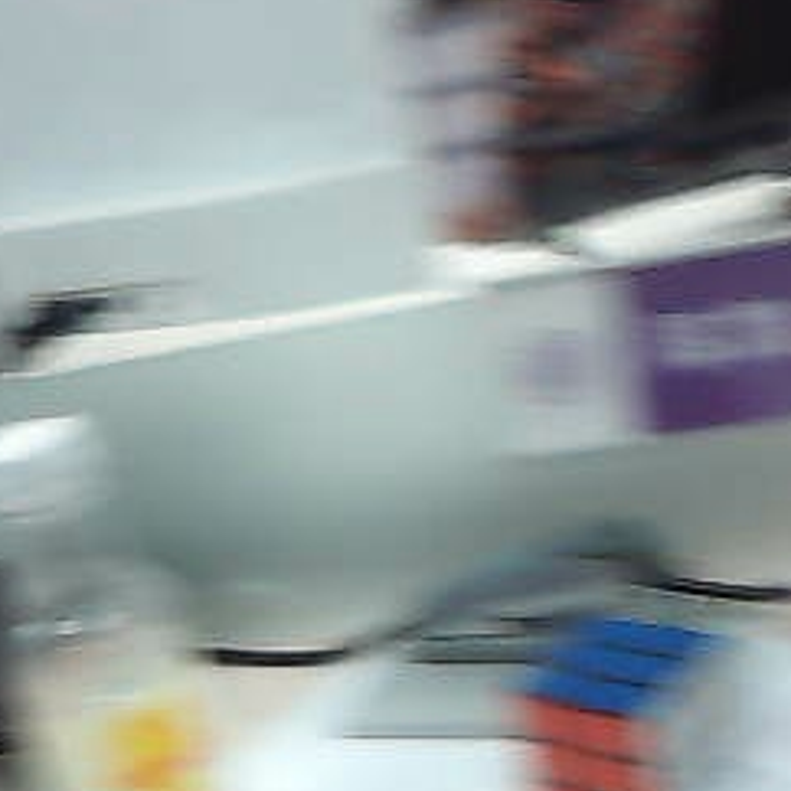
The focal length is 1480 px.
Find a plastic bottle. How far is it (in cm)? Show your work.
Pixel: (93, 642)
Endpoints: (6, 699), (187, 652)
Apparent size = √((187 − 6)² + (699 − 652)²) = 187 px
Physical size ≈ 6.9 cm
Depth = focal length × physical size / apparent size = 1480 × 6.9 / 187 = 54.6 cm
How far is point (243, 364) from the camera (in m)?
0.717
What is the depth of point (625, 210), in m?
1.020
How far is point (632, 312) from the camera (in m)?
0.639
